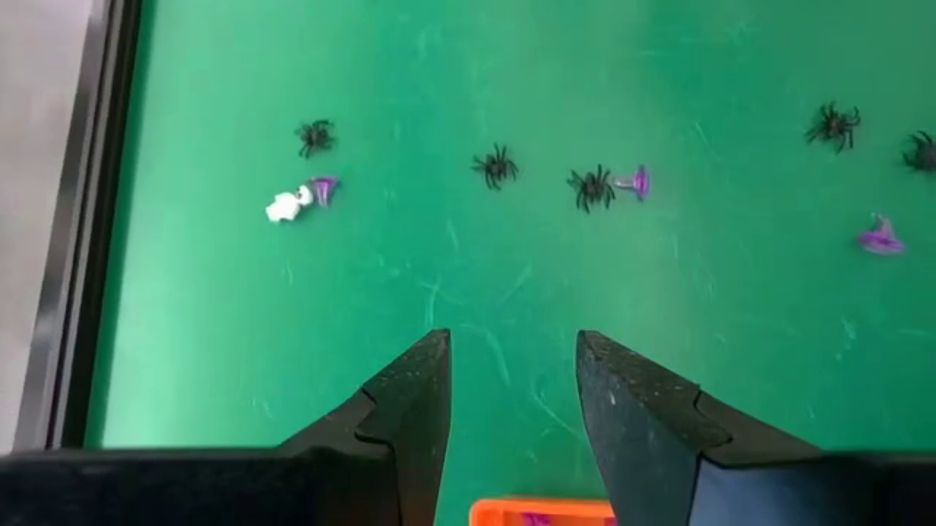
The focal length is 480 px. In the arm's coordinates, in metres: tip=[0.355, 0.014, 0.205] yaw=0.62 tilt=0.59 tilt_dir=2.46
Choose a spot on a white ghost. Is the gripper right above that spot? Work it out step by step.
White ghost: pixel (290, 203)
Spot straight below the gripper: (545, 364)
Gap right in the picture ≈ -0.183 m
Gap up in the picture ≈ 0.117 m
Picture right, in the arm's axes = (cos(yaw), sin(yaw)) = (cos(0.62), sin(0.62)) = (0.814, 0.581)
Picture up, in the arm's axes = (-sin(yaw), cos(yaw)) = (-0.581, 0.814)
Move = gap right × picture right + gap up × picture up = -0.183 × (0.814, 0.581) + 0.117 × (-0.581, 0.814) = (-0.217, -0.011) m
Goal = tip + move = (0.355, 0.014) + (-0.217, -0.011) = (0.138, 0.003) m
Length of the move = √((-0.217)² + (-0.011)²) = 0.217 m
Lined up (within 0.02 m)? 0.217 ≥ 0.02, so no
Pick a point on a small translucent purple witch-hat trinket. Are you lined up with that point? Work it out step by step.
Small translucent purple witch-hat trinket: pixel (879, 240)
Spot straight below the gripper: (545, 364)
Gap right in the picture ≈ 0.204 m
Gap up in the picture ≈ 0.072 m
Picture right, in the arm's axes = (cos(yaw), sin(yaw)) = (cos(0.62), sin(0.62)) = (0.814, 0.581)
Picture up, in the arm's axes = (-sin(yaw), cos(yaw)) = (-0.581, 0.814)
Move = gap right × picture right + gap up × picture up = 0.204 × (0.814, 0.581) + 0.072 × (-0.581, 0.814) = (0.124, 0.177) m
Goal = tip + move = (0.355, 0.014) + (0.124, 0.177) = (0.479, 0.191) m
Length of the move = √(0.124² + 0.177²) = 0.216 m
Lined up (within 0.02 m)? 0.216 ≥ 0.02, so no
